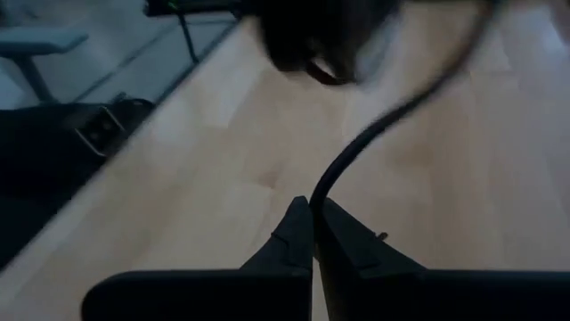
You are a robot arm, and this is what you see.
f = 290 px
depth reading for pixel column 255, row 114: 34.0 cm
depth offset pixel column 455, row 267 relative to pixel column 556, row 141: -5.6 cm
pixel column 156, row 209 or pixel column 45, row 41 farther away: Pixel column 45, row 41
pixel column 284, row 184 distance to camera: 26.0 cm
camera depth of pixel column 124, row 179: 29.8 cm
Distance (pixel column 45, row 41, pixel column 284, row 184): 71.8 cm
